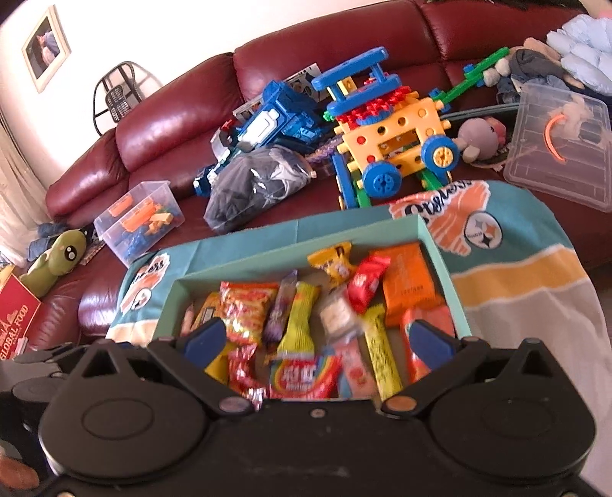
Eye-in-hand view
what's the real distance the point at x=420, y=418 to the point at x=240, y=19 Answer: 1355 millimeters
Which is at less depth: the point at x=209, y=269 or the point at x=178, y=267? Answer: the point at x=209, y=269
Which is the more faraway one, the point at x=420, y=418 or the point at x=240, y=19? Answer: the point at x=240, y=19
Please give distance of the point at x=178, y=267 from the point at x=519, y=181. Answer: 742 millimeters
